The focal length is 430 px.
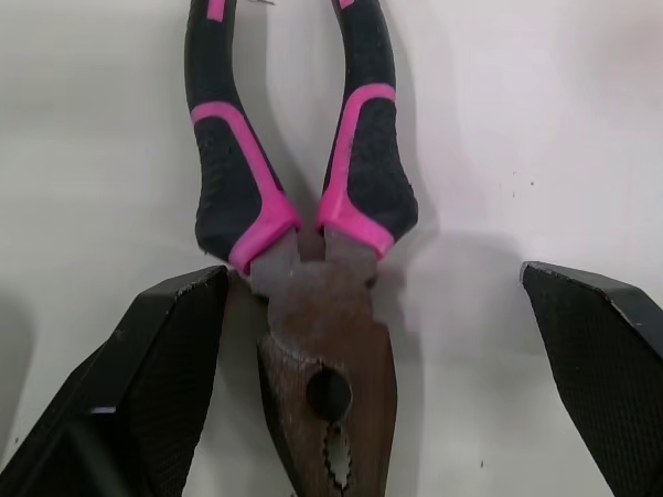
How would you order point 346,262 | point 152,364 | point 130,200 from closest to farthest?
point 152,364 → point 346,262 → point 130,200

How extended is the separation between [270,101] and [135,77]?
0.125ft

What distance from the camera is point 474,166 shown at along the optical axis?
0.353 feet

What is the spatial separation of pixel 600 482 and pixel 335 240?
0.223ft

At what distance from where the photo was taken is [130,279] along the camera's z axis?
0.098 metres

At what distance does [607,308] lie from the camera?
0.226 feet

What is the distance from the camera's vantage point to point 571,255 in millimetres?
99

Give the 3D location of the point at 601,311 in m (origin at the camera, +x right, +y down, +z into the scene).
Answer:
(0.045, 0.010, 0.070)

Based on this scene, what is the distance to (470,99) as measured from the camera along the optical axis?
11.4 cm

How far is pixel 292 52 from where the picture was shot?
119mm

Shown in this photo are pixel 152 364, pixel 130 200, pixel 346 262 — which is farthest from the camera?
pixel 130 200

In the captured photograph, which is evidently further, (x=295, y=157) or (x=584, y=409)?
(x=295, y=157)

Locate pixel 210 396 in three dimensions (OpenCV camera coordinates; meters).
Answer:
(-0.024, 0.029, 0.087)

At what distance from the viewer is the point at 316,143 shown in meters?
0.111

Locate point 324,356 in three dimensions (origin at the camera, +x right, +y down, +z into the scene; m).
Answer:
(-0.001, 0.018, 0.074)

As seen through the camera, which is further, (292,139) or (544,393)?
(292,139)

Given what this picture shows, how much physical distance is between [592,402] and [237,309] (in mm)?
73

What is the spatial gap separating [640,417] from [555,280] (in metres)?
0.029

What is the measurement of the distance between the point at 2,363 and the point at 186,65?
0.077 metres

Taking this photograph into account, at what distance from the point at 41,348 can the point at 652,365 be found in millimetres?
112

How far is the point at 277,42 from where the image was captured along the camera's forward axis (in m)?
0.120

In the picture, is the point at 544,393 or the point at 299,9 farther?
the point at 299,9

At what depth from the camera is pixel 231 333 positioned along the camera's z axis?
0.099m
